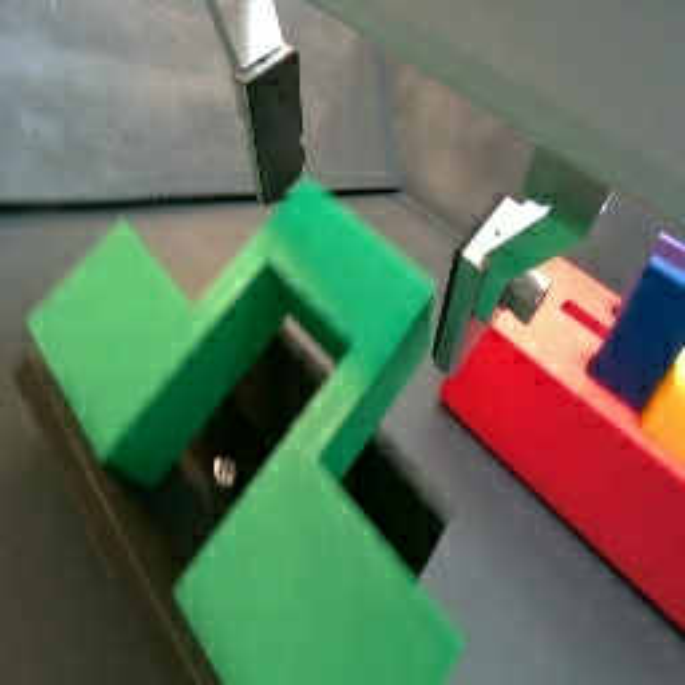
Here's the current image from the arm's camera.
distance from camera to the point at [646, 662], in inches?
The z-distance from the camera to the point at [646, 662] is 7.5in.
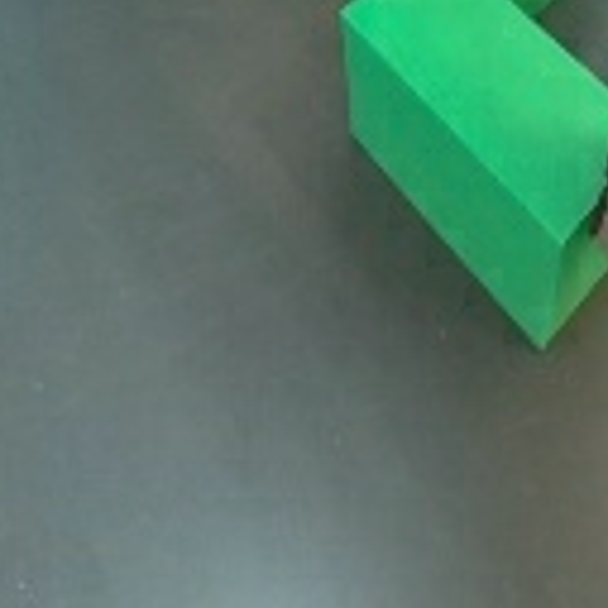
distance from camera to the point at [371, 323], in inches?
The z-distance from the camera to the point at [371, 323] is 6.3in.
